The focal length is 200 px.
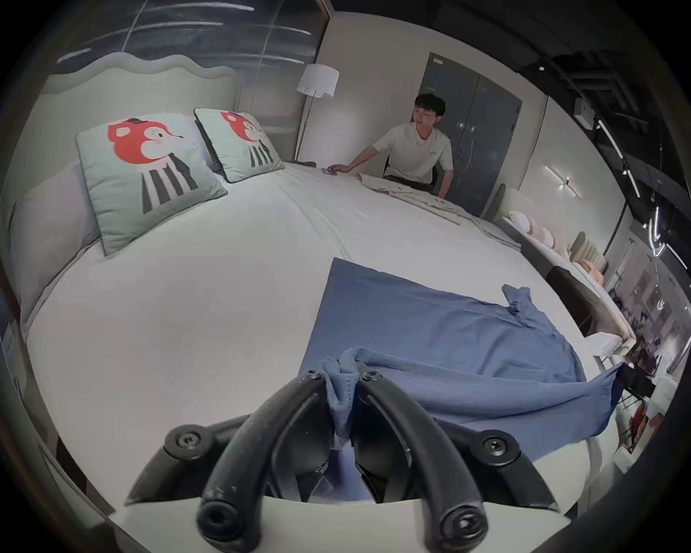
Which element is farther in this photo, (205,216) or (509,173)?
(509,173)

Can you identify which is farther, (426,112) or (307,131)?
(307,131)

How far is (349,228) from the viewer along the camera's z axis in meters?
0.517

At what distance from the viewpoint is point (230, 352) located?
0.660ft

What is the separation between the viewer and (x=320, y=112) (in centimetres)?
204.1

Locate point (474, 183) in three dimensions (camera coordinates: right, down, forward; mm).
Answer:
(1815, -1309, 2327)

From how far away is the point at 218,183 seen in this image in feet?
1.728

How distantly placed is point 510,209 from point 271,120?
3.164 metres

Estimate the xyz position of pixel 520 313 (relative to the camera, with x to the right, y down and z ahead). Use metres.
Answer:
(0.428, 0.091, 0.379)

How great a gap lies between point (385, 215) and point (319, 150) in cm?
225.6

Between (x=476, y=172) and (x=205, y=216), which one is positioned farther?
(x=476, y=172)

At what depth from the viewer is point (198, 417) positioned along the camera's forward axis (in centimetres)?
13.4

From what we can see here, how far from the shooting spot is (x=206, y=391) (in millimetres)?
158

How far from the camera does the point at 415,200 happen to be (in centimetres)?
93.8

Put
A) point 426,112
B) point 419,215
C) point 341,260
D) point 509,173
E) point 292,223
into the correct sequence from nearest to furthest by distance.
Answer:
point 341,260 → point 292,223 → point 419,215 → point 426,112 → point 509,173

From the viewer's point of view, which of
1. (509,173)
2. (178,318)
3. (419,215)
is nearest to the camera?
(178,318)

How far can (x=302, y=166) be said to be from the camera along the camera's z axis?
1.090 m

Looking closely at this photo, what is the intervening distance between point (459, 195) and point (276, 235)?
2.917 meters

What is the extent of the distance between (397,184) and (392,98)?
73.70 inches

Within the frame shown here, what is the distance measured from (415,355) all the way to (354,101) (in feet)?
9.242

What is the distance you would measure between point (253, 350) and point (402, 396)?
196 millimetres

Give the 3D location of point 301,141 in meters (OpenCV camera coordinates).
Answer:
(-0.588, -1.773, 2.284)

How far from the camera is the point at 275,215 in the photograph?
0.492 metres
